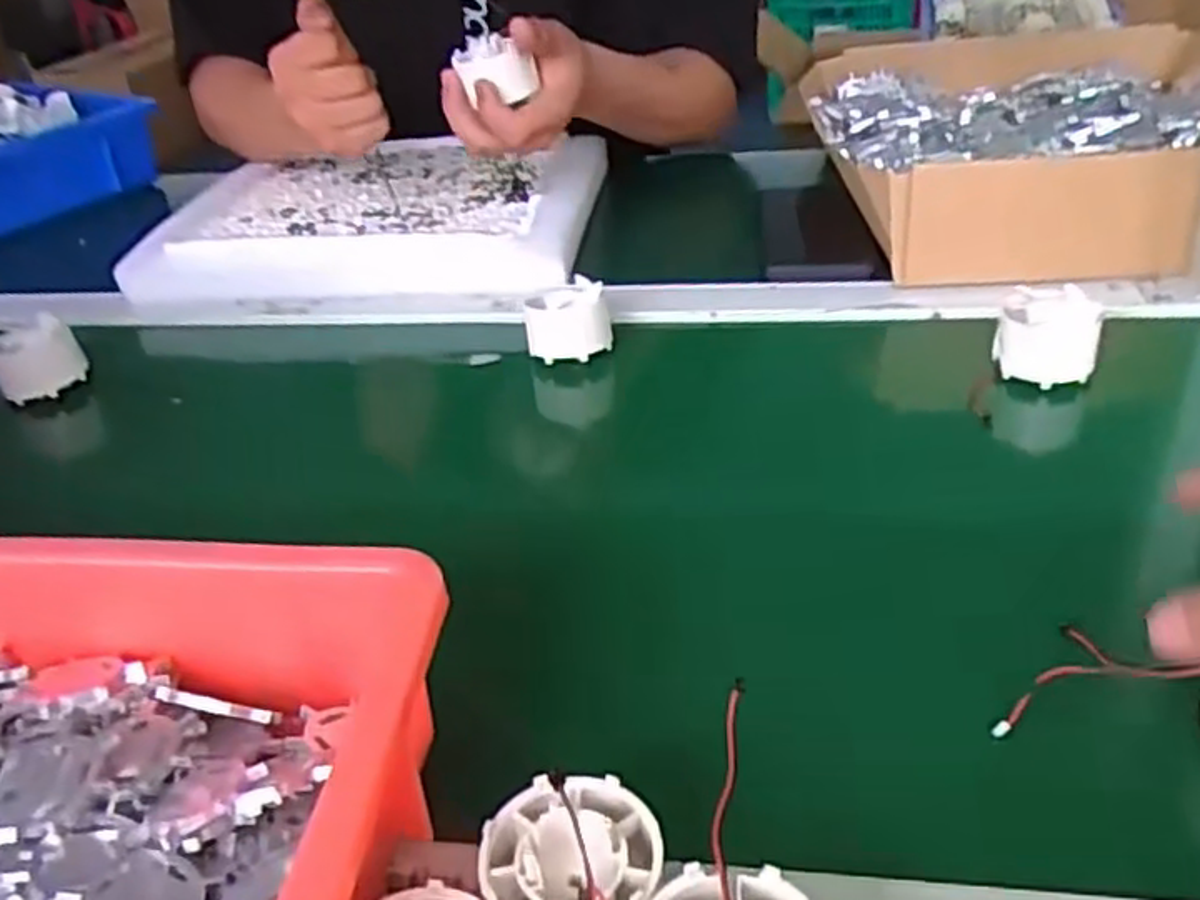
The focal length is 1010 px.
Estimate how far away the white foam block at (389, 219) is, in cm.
81.7
